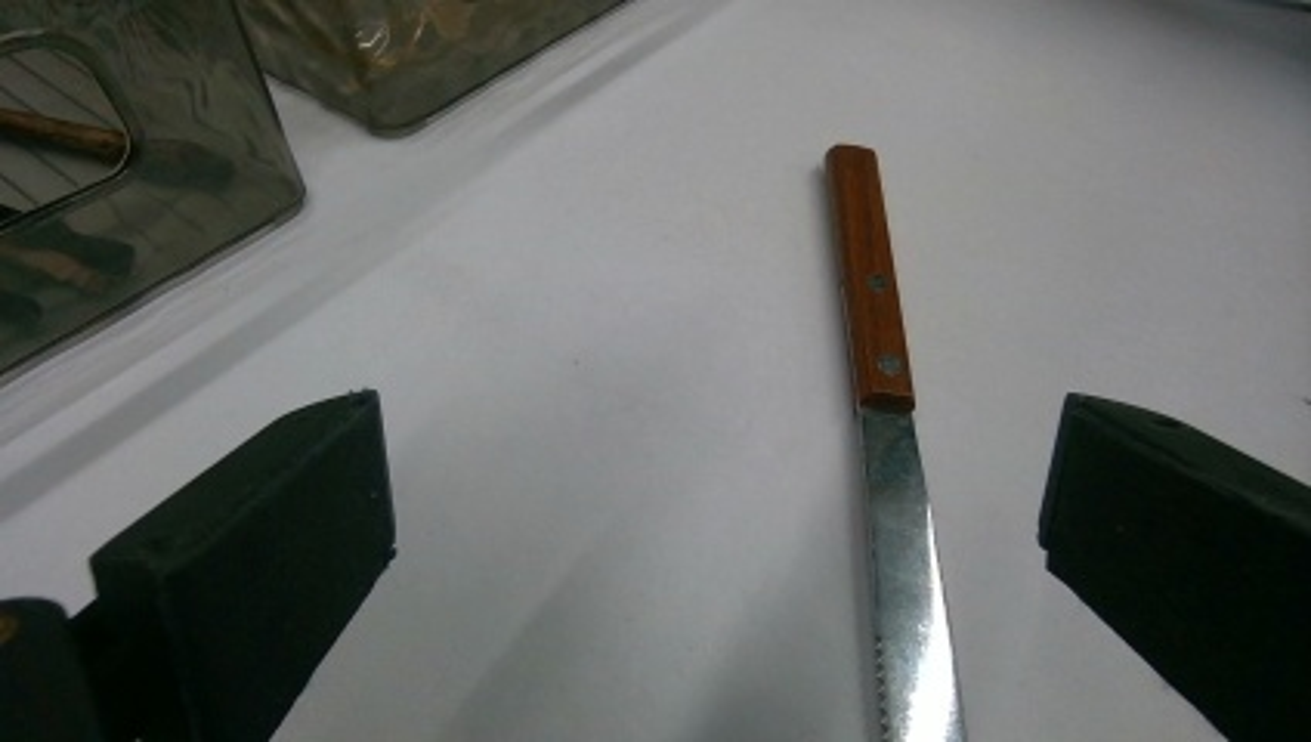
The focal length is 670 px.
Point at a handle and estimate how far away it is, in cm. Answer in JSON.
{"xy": [876, 332], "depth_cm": 16.4}
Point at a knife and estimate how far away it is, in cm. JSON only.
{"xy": [916, 690], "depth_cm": 12.2}
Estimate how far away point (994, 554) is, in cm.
14.4
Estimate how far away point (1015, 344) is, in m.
0.182
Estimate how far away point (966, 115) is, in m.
0.250
